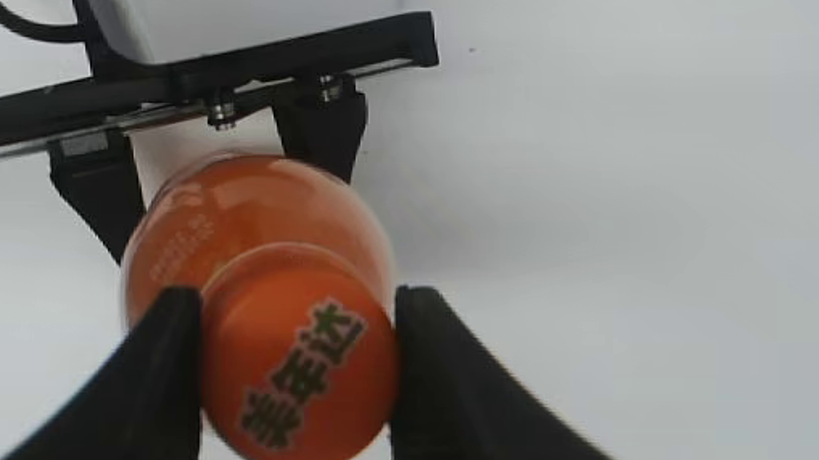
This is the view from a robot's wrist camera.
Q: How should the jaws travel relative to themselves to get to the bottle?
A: left: 0.1 inches, up: 0.7 inches, back: 0.0 inches
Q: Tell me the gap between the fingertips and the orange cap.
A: 0.6 inches
